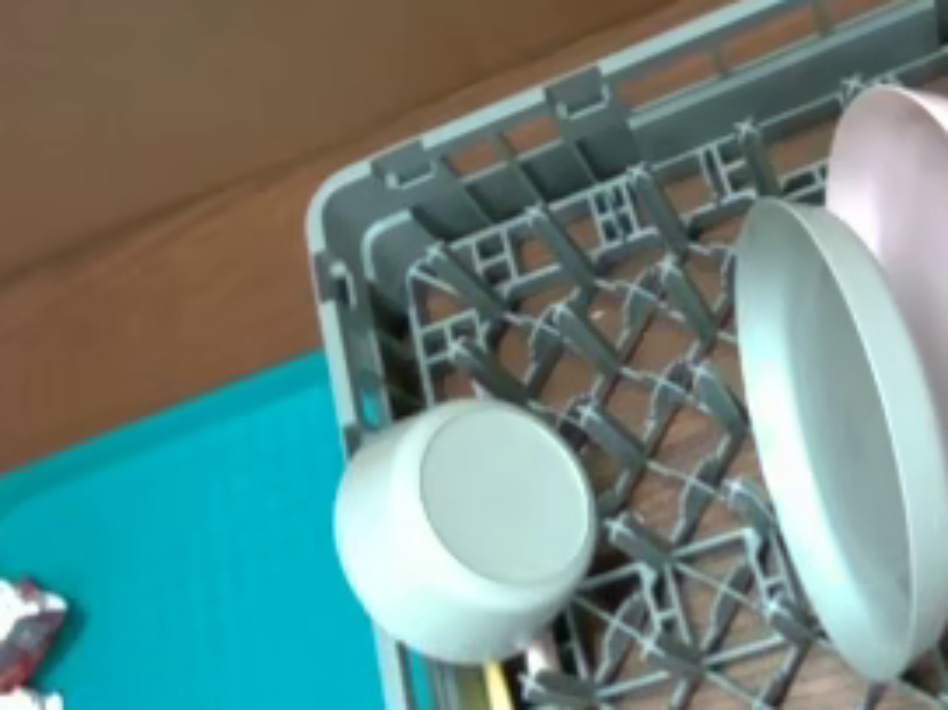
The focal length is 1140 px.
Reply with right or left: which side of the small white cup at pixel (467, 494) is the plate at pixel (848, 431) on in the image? right
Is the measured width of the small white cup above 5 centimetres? yes
